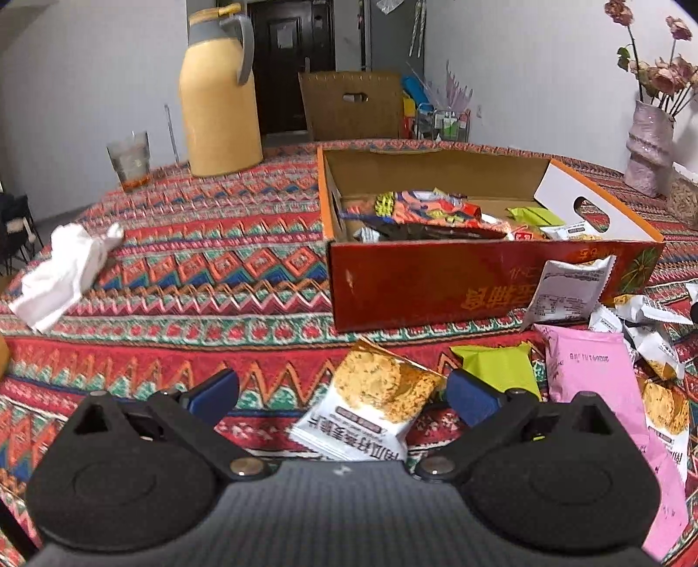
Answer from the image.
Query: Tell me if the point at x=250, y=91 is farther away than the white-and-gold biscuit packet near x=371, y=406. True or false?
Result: true
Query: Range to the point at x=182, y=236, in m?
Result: 0.340 m from the camera.
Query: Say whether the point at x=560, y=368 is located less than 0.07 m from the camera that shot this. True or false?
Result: false
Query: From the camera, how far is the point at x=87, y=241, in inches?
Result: Estimated at 10.9 in.
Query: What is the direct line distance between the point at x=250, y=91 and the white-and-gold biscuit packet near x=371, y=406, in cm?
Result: I'd say 54.1 cm.
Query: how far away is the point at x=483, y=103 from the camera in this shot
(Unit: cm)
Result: That's 157.9 cm.
